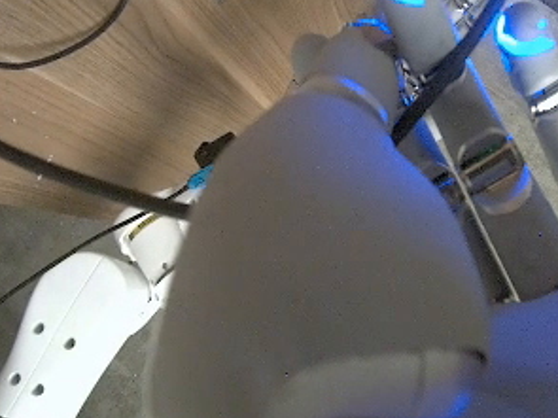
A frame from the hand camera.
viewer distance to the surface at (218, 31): 485 mm
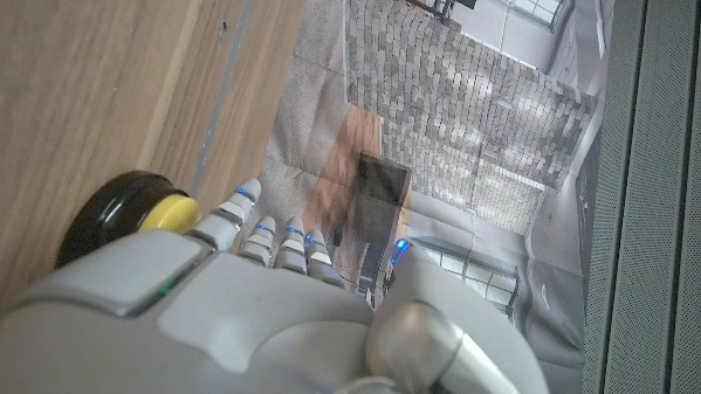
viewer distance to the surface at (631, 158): 1270 mm
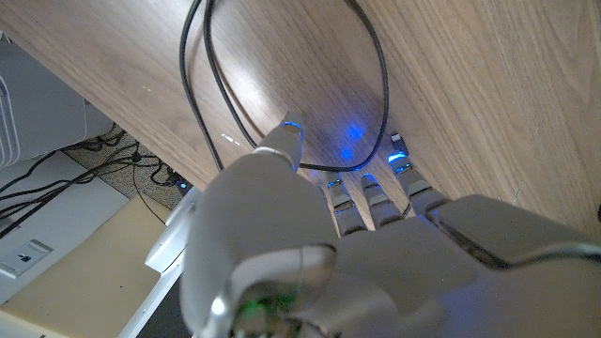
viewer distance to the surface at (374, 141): 221 mm
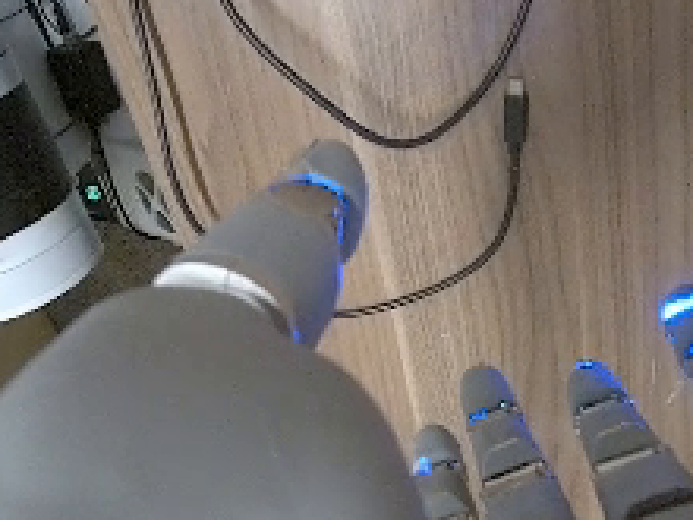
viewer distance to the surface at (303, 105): 357 mm
